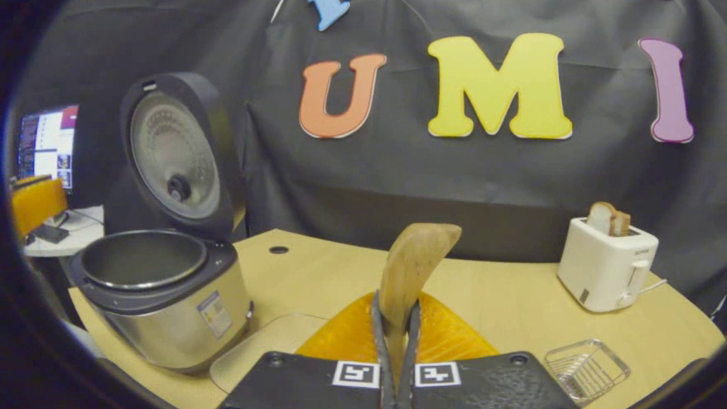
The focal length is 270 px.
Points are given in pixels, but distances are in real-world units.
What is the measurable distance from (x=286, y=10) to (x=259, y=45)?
0.880 feet

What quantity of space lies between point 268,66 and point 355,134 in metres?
0.670

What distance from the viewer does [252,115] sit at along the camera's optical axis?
1.064 metres

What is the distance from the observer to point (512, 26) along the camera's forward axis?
0.498 m

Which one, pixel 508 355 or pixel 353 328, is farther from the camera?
pixel 353 328

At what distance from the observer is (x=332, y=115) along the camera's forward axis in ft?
2.848

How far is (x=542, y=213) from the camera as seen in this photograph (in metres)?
0.544

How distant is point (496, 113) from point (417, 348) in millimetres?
648

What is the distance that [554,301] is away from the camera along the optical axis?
0.398 metres

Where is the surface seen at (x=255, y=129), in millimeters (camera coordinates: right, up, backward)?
(-476, 360, -1081)

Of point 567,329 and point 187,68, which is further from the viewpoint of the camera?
point 187,68

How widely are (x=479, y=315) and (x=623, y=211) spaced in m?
0.453

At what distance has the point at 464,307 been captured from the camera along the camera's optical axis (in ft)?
1.454

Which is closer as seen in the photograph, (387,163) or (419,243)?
(419,243)

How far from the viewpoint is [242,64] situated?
100.7cm

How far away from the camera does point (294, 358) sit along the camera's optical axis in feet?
0.253

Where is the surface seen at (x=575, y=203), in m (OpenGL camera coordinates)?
(0.482, -0.003, -0.491)

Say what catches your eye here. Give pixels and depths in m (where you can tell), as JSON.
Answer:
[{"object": "wooden table", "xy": [513, 309], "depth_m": 0.409}, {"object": "toaster", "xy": [607, 263], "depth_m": 0.299}, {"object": "rice cooker", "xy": [161, 300]}, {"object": "wooden spoon", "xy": [410, 267], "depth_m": 0.119}, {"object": "wire chopstick holder", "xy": [586, 369]}]
